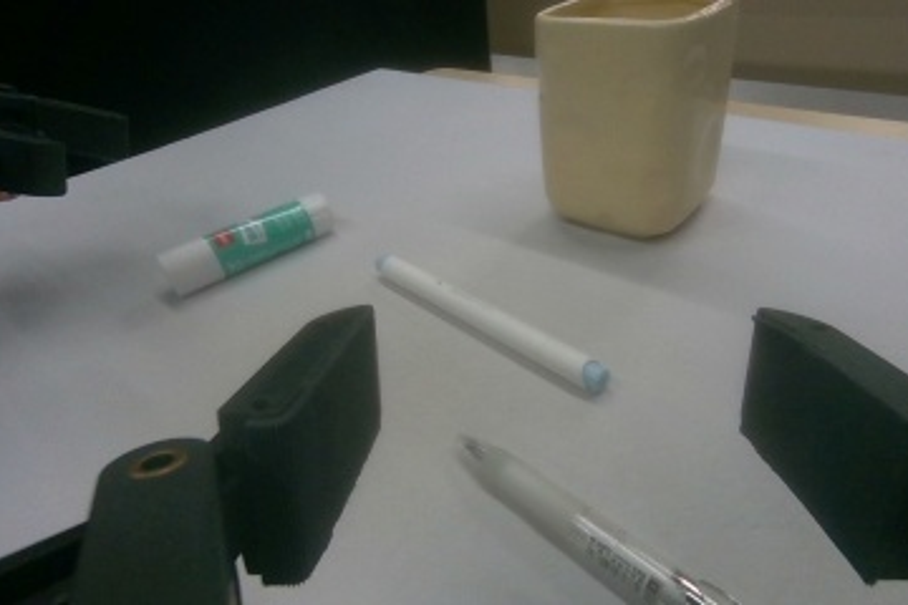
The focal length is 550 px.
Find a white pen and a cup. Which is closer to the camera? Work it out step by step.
White pen: pixel (505, 477), depth ≈ 18.8 cm
Cup: pixel (631, 56), depth ≈ 25.0 cm
Compare the depths: 18.8 < 25.0
Closer: white pen
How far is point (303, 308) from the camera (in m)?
0.281
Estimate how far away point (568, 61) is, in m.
0.266
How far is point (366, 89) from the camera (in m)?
0.600
